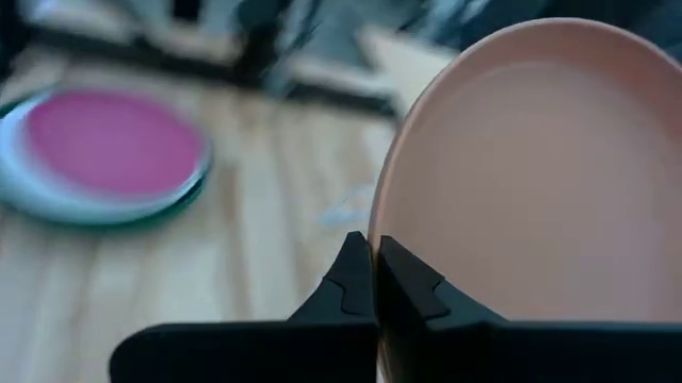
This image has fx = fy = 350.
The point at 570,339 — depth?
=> 0.035 metres
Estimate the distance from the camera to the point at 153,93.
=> 0.604 metres
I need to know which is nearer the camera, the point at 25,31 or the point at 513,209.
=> the point at 513,209
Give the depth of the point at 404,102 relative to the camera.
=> 1.009 metres
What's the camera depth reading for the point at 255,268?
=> 0.491 metres
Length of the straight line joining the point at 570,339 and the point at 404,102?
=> 1.025 metres
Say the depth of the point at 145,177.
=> 0.448 metres
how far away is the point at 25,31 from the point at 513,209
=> 0.758 metres
